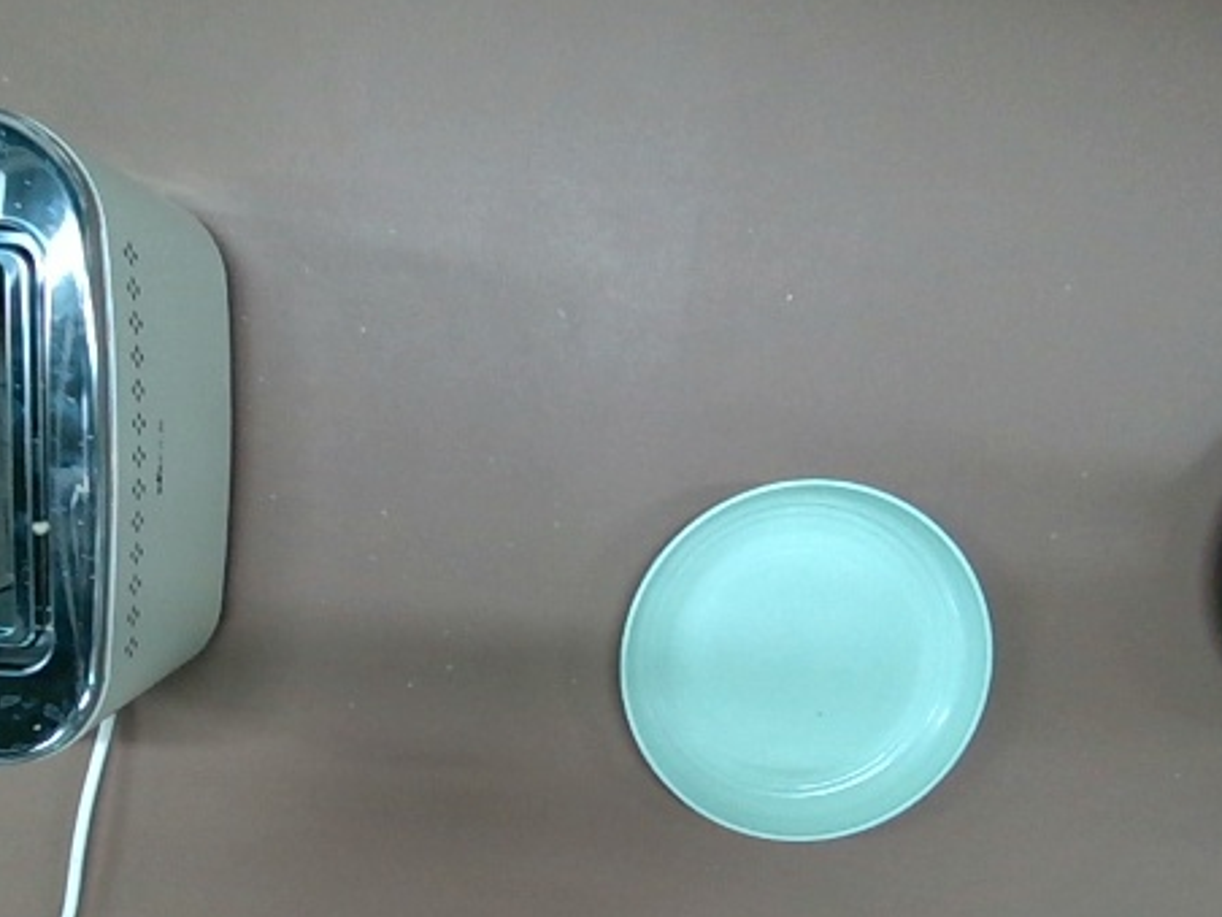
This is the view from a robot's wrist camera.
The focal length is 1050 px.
Is a rightward sweep from the image centre the one that risks meeting the pale green plate near (809, 631)? yes
Pulling the toaster toward the side edge of the photo it's closest to: left or right? left
